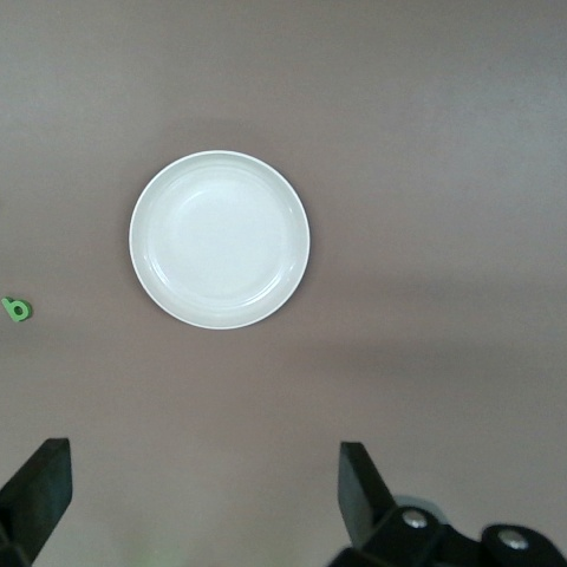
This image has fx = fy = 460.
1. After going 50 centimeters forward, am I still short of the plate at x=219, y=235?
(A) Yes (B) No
B
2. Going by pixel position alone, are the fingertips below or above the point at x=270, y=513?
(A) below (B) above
B
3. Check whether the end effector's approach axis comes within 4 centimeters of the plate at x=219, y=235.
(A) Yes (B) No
B
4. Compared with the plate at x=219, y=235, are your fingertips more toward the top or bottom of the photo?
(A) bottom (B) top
A
